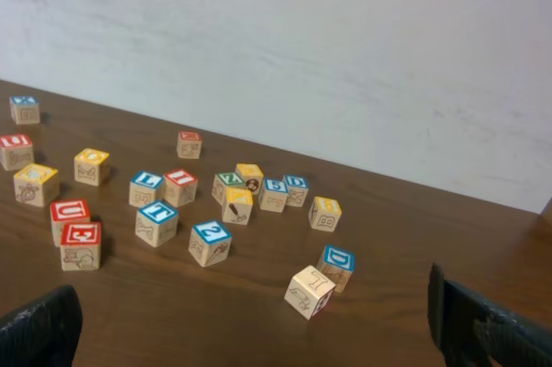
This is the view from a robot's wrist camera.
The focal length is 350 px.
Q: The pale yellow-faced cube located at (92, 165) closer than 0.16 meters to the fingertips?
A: No
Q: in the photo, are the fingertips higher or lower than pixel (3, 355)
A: Higher
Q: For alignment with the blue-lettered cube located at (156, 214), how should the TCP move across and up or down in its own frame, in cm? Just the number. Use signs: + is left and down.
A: [9.4, 9.1]
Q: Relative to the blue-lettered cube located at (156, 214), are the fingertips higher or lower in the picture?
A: Lower
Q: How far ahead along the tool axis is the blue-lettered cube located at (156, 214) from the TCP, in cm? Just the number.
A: 22.5
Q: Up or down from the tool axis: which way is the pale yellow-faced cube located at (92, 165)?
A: down
